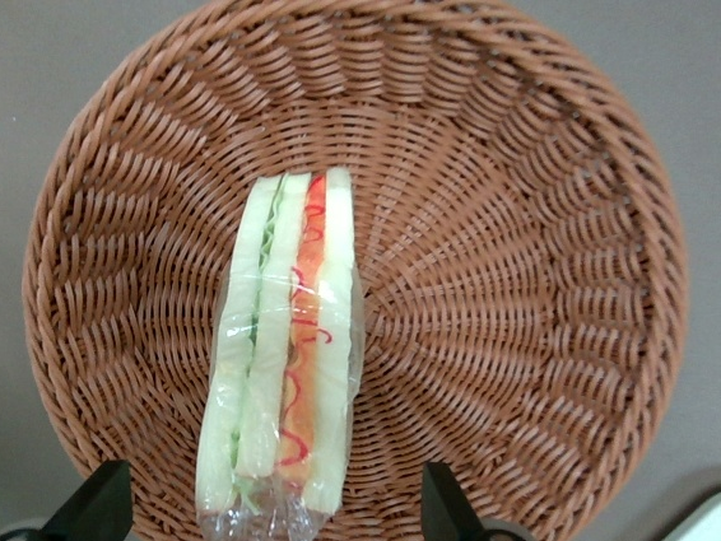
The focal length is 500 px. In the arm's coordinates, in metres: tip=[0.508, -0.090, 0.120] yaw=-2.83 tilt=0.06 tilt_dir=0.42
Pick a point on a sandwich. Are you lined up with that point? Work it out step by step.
Sandwich: pixel (289, 369)
Where the gripper would land: (280, 470)
Error right in the image ≈ 0.003 m
Error up in the image ≈ 0.031 m
Image right, in the arm's axes = (cos(yaw), sin(yaw)) = (cos(-2.83), sin(-2.83)) = (-0.952, -0.307)
Image up, in the arm's axes = (-sin(yaw), cos(yaw)) = (0.307, -0.952)
Move = error right × image right + error up × image up = 0.003 × (-0.952, -0.307) + 0.031 × (0.307, -0.952) = (0.007, -0.030) m
Target = tip + move = (0.508, -0.090) + (0.007, -0.030) = (0.515, -0.120) m
Length of the move = √(0.007² + (-0.030)²) = 0.031 m
Lined up (within 0.02 m)? 0.031 ≥ 0.02, so no
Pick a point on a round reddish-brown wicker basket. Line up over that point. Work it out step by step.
Round reddish-brown wicker basket: pixel (517, 293)
Where the gripper would land: (280, 470)
Error right in the image ≈ 0.111 m
Error up in the image ≈ 0.044 m
Image right, in the arm's axes = (cos(yaw), sin(yaw)) = (cos(-2.83), sin(-2.83)) = (-0.952, -0.307)
Image up, in the arm's axes = (-sin(yaw), cos(yaw)) = (0.307, -0.952)
Move = error right × image right + error up × image up = 0.111 × (-0.952, -0.307) + 0.044 × (0.307, -0.952) = (-0.092, -0.076) m
Target = tip + move = (0.508, -0.090) + (-0.092, -0.076) = (0.416, -0.166) m
Length of the move = √((-0.092)² + (-0.076)²) = 0.119 m
Lined up before the move (within 0.02 m)? 0.119 ≥ 0.02, so no
